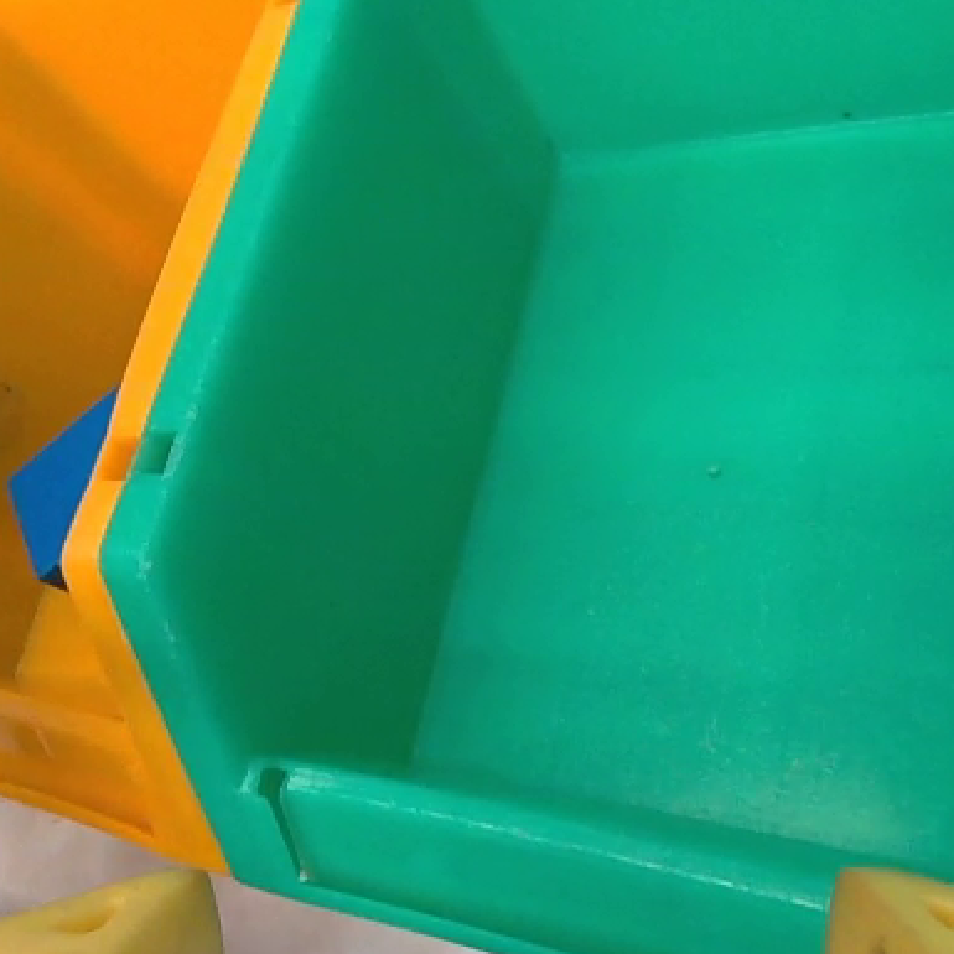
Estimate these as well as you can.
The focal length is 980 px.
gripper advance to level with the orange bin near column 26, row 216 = 183 millimetres
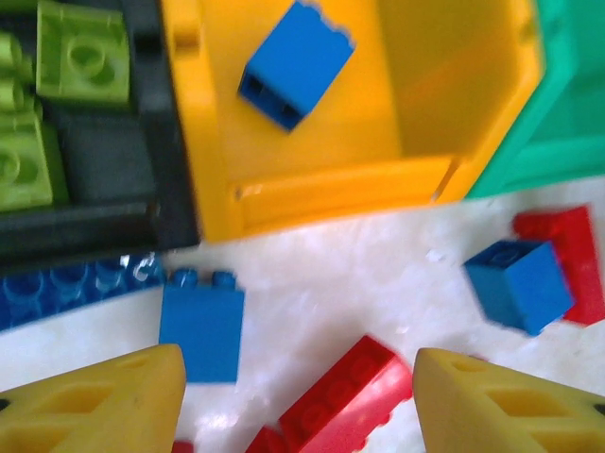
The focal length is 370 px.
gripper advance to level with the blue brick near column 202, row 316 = 46 millimetres
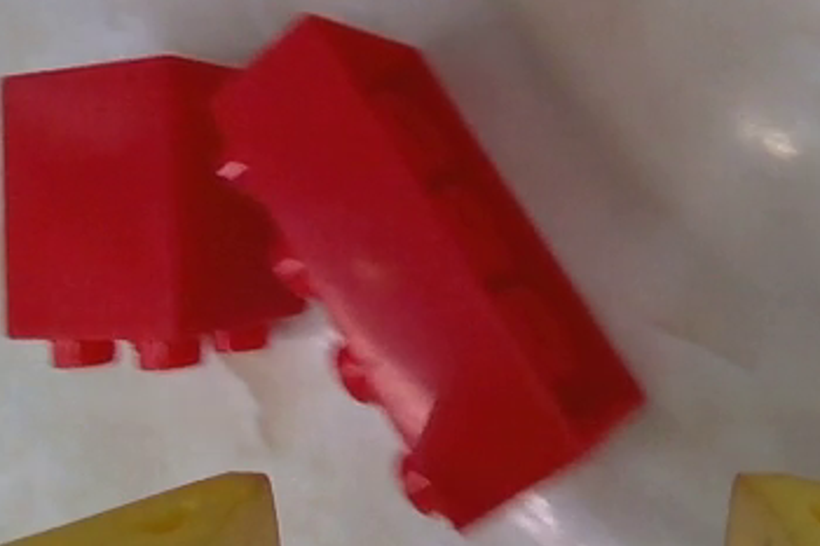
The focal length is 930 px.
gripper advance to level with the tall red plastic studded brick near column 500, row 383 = 15 millimetres
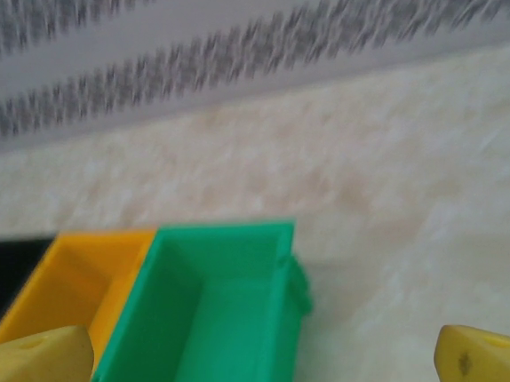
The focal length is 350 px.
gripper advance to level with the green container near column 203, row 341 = 153 millimetres
